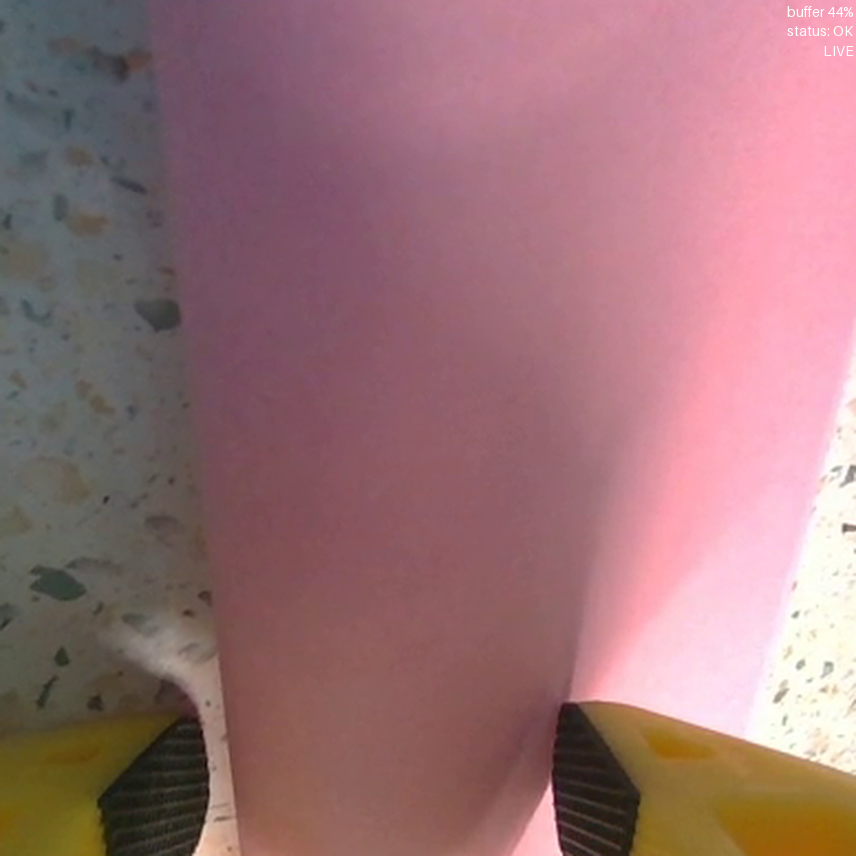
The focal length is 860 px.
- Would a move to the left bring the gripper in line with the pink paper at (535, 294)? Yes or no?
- no
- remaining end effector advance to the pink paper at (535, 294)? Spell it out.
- one centimetre
